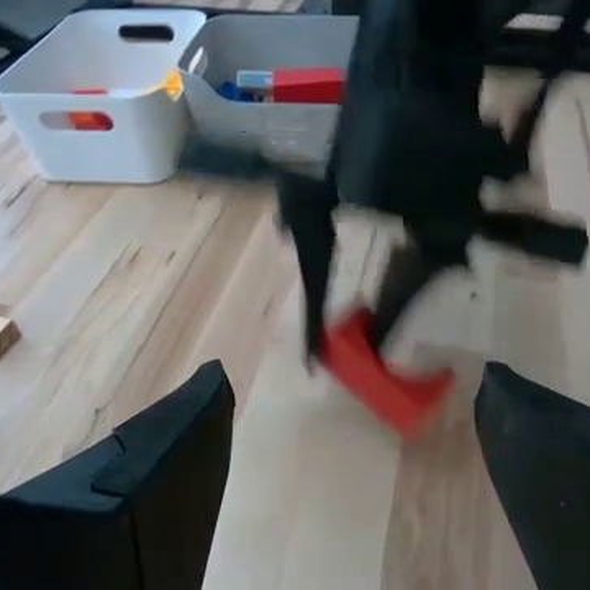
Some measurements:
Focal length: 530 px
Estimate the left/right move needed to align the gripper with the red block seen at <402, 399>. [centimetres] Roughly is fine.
4 cm right
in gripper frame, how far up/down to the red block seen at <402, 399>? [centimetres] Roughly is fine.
7 cm down
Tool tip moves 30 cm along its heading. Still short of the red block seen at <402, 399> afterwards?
no
